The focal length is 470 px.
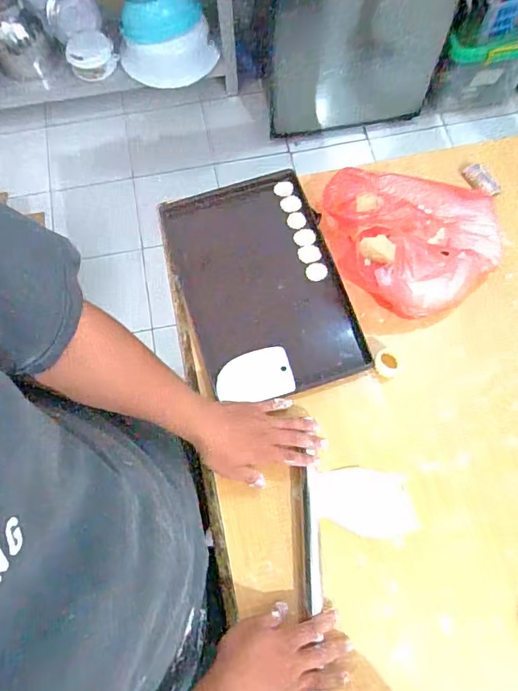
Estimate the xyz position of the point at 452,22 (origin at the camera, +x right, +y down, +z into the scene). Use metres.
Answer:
(0.680, -1.135, 1.636)

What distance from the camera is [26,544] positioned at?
8.86 inches

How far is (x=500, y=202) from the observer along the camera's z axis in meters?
0.828

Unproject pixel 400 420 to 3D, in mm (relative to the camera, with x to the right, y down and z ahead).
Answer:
(210, 112, 694)

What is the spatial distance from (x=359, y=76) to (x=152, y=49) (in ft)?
2.570

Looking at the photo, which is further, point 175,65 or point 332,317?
point 175,65

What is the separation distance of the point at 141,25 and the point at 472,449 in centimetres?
177.6

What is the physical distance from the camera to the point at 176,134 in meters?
1.817

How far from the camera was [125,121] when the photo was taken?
1826mm

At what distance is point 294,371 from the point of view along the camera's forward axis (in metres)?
0.704

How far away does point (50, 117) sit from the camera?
1784mm

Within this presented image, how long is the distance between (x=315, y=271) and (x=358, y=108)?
4.501ft

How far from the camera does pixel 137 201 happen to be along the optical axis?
5.987 feet

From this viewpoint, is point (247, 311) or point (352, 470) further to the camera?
point (247, 311)

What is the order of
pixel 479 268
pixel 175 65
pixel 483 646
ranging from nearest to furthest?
pixel 483 646 < pixel 479 268 < pixel 175 65

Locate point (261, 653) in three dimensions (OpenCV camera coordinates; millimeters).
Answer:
(2, 353, 534)

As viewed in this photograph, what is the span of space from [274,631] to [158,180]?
5.376 ft

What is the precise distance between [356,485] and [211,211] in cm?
49.9

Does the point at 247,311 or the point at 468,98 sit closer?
the point at 247,311

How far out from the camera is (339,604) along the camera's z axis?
60.4 centimetres

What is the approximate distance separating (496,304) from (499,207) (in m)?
0.196

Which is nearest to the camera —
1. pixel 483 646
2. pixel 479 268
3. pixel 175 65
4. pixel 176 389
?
pixel 176 389

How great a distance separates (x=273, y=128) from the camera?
1.903 m
